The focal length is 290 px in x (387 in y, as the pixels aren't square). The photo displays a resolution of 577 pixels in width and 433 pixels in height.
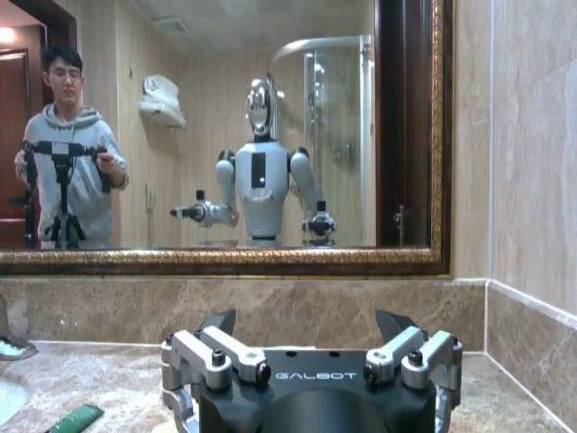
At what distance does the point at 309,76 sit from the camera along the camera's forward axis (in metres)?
2.057

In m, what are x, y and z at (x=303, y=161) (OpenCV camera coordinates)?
(0.061, -0.209, 1.352)

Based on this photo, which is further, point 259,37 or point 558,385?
point 259,37

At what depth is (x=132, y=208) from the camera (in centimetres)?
189.2

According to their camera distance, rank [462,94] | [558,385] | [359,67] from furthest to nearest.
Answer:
[359,67] → [462,94] → [558,385]

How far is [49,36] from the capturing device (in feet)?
5.447

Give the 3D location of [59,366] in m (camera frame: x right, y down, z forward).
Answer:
(-0.508, 0.239, 0.642)

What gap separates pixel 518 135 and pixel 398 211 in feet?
2.996

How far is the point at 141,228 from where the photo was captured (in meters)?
1.979

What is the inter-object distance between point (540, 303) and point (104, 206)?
1.646m

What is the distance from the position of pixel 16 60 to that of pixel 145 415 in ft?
6.802

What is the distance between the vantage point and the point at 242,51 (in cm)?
239.7

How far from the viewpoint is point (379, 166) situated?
1.434m

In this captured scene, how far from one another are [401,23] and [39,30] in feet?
6.675

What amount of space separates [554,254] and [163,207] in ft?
7.264

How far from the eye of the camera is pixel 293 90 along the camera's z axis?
2.164 meters

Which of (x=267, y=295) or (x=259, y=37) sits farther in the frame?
(x=259, y=37)

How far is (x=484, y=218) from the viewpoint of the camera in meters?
0.638

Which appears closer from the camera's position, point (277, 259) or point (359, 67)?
point (277, 259)

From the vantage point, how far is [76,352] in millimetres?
698

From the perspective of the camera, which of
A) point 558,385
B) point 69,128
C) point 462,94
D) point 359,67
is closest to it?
point 558,385

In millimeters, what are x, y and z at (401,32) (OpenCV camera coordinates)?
(540, -688, 1412)

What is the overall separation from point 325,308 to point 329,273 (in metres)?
0.063
